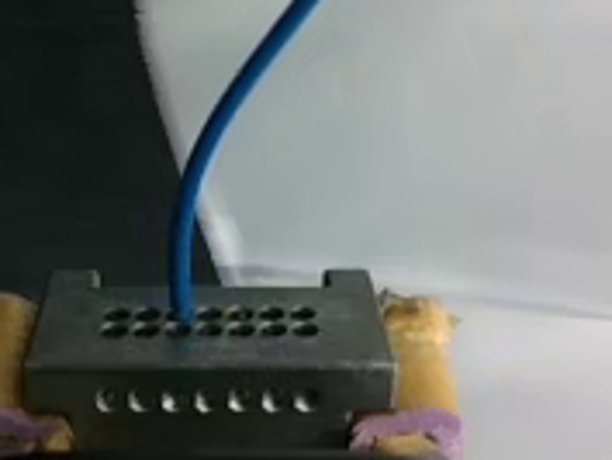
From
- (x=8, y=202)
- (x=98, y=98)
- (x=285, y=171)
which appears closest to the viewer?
(x=8, y=202)

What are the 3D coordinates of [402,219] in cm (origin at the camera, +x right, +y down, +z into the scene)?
(4.6, -0.5, 50.3)

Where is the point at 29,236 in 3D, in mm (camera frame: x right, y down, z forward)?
(-118, 3, 436)

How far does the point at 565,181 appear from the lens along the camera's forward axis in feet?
1.514

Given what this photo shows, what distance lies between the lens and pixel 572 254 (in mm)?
479

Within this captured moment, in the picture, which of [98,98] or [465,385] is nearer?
[98,98]

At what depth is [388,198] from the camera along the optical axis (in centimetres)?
50.1

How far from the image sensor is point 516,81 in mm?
444

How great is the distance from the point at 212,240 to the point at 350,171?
10.0 centimetres

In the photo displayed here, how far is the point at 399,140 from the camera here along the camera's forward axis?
1.579 feet

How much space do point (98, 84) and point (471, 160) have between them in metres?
0.172

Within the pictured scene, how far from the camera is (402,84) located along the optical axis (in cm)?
46.3

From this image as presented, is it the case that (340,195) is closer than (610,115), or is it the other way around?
(610,115)

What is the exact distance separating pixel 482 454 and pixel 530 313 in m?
0.097

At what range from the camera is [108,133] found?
477 mm

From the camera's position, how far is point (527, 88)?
1.455 ft
